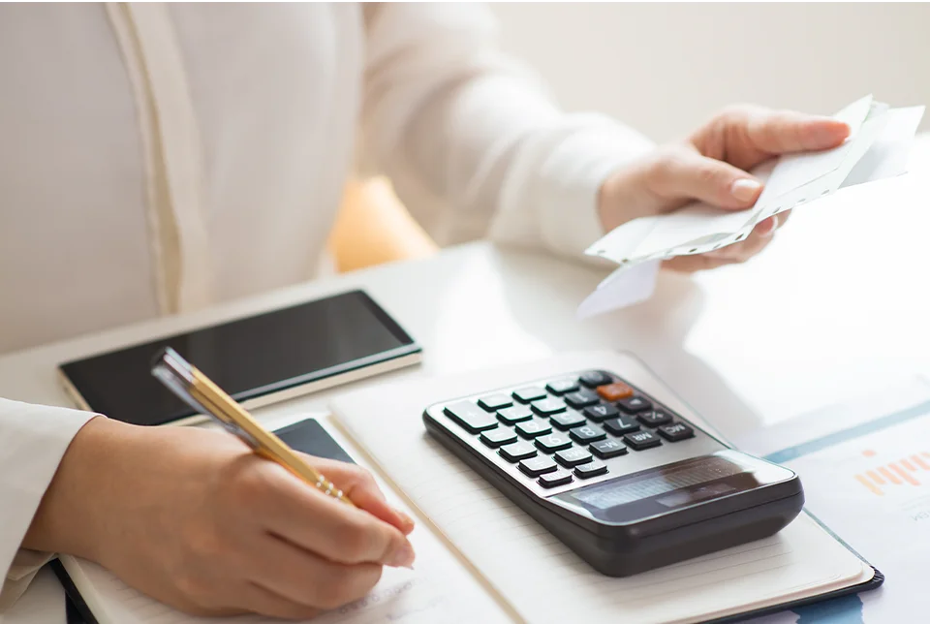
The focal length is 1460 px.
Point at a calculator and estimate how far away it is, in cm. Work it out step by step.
Position in the image: (615, 469)
Endpoints: (426, 411), (787, 524)
Size in pixels = √((787 − 426)² + (524 − 411)²) = 378 px
Physical size ≈ 13.7 cm
Distance from the camera = focal length × physical size / size in pixels = 1460 × 13.7 / 378 = 52.9 cm
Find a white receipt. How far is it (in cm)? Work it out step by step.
Position in the image: (779, 195)
Endpoints: (578, 308), (921, 116)
Size in pixels = √((921 − 578)² + (308 − 116)²) = 393 px
Physical size ≈ 16.7 cm
Distance from the camera = focal length × physical size / size in pixels = 1460 × 16.7 / 393 = 62.0 cm
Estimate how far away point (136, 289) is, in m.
0.796
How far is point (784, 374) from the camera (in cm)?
64.2
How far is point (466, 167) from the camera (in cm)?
86.0
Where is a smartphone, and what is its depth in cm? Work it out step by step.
Position in the image: (250, 360)
Endpoints: (70, 392), (404, 331)
Size in pixels = √((404 − 70)² + (392 − 331)²) = 340 px
Physical size ≈ 15.0 cm
Distance from the camera = focal length × physical size / size in pixels = 1460 × 15.0 / 340 = 64.4 cm
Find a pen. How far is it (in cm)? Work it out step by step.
Position in the image: (233, 419)
Endpoints: (156, 358), (354, 506)
Size in pixels = √((354 − 156)² + (506 − 358)²) = 247 px
Physical size ≈ 7.7 cm
Distance from the camera = focal length × physical size / size in pixels = 1460 × 7.7 / 247 = 45.5 cm
